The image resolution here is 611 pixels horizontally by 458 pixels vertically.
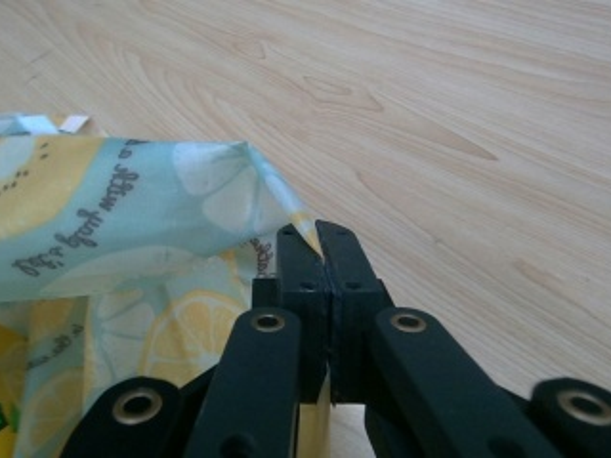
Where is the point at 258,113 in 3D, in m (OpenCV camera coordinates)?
(-0.031, -0.075, 0.267)

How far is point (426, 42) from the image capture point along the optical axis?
0.946 ft

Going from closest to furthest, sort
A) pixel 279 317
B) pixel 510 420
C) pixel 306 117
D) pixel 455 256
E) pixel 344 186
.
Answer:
pixel 510 420
pixel 279 317
pixel 455 256
pixel 344 186
pixel 306 117

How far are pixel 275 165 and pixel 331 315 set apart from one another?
171mm

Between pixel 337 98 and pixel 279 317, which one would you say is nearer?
pixel 279 317

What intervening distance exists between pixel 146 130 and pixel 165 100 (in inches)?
1.17

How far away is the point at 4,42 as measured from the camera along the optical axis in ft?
1.12

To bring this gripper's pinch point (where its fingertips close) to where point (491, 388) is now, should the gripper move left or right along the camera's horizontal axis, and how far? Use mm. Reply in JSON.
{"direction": "right", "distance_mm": 24}

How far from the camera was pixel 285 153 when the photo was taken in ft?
0.81

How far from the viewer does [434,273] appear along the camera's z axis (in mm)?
199

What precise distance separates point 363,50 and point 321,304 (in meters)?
0.25

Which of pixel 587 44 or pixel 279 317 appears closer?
pixel 279 317

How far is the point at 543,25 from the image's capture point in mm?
287

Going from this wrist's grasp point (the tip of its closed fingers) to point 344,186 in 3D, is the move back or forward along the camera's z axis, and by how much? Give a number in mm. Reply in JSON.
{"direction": "forward", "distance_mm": 118}

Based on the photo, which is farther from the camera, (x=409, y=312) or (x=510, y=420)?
(x=409, y=312)

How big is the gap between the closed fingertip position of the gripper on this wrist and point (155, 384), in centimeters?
6.1

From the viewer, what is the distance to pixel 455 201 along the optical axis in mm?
219

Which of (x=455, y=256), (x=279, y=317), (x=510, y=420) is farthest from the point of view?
(x=455, y=256)

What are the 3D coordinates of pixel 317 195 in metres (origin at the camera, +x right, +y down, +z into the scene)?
(0.006, -0.018, 0.228)

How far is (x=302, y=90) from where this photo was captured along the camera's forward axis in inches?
10.80

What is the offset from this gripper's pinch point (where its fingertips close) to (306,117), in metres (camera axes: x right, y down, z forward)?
(-0.001, -0.076, 0.148)

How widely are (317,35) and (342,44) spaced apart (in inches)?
0.89

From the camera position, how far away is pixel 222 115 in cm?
26.8

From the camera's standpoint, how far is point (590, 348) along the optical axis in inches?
6.97

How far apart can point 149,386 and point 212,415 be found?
0.01m

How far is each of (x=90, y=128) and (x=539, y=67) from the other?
0.29 meters

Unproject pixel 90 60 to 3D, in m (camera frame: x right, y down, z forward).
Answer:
(-0.171, -0.134, 0.316)
